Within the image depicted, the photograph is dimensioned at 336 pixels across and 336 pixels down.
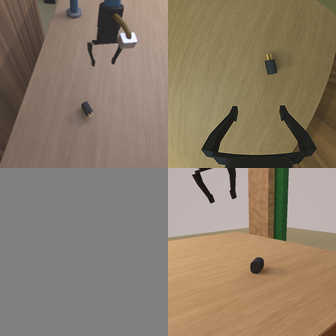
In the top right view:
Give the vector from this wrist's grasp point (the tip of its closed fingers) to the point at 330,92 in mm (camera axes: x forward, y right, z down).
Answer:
(423, 512, 20)

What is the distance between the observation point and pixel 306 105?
38.2 centimetres

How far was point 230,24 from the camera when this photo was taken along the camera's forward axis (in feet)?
1.011

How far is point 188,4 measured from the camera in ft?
0.902

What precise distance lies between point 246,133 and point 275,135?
11.6 cm

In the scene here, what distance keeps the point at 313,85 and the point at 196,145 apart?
544 mm

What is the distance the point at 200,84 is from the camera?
33.3 cm

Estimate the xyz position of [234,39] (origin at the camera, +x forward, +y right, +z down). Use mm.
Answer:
(318, -58, -141)

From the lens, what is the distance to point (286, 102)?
1.217 feet

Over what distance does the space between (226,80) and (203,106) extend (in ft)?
0.414

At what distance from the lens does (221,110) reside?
355 millimetres

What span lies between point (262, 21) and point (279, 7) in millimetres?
93

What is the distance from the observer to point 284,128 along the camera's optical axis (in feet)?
1.284

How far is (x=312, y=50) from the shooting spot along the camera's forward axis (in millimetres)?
346

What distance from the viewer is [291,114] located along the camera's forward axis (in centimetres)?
38.3

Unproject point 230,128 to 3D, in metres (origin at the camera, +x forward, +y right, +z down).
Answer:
(0.370, -0.081, 0.163)

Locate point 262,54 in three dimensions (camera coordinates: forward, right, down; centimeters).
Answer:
(33.5, 3.2, -9.3)

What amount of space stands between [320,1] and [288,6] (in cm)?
129.0

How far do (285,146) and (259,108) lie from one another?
0.236 metres
